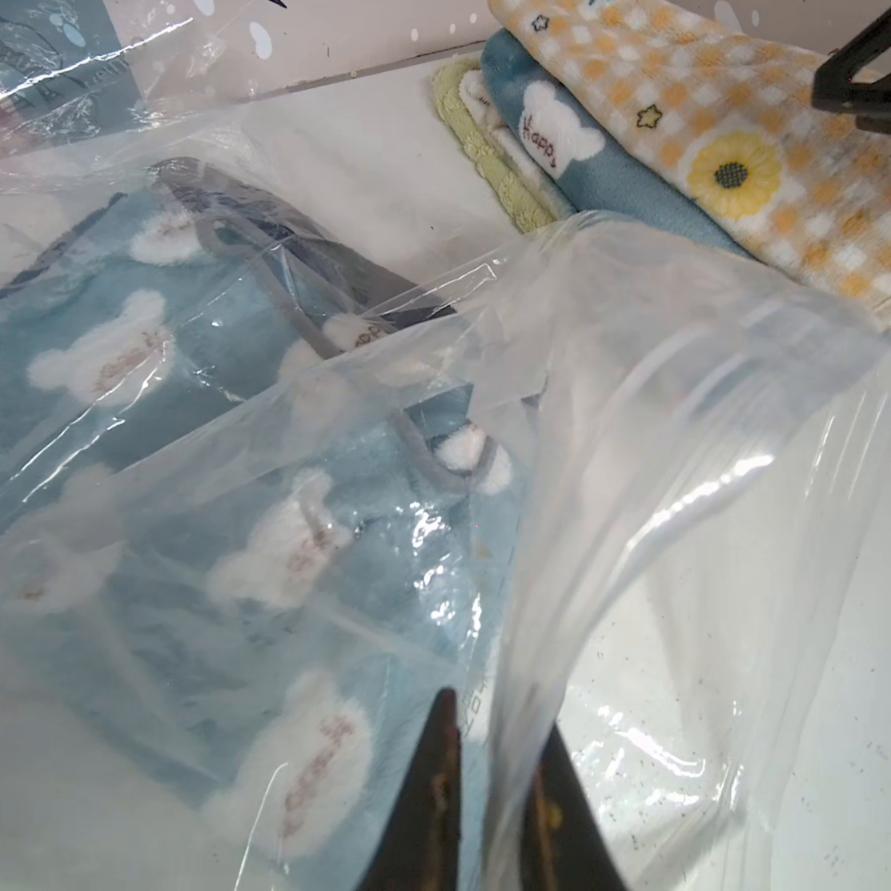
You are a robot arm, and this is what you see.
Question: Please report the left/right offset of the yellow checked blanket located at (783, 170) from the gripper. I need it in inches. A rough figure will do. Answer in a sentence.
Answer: The left-right offset of the yellow checked blanket located at (783, 170) with respect to the end effector is 7 in right.

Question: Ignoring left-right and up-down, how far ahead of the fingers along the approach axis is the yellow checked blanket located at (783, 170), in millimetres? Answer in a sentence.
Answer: The forward distance from the fingertips along the gripper's axis to the yellow checked blanket located at (783, 170) is 276 mm.

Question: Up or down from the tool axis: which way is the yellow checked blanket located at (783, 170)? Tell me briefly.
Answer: It's up.

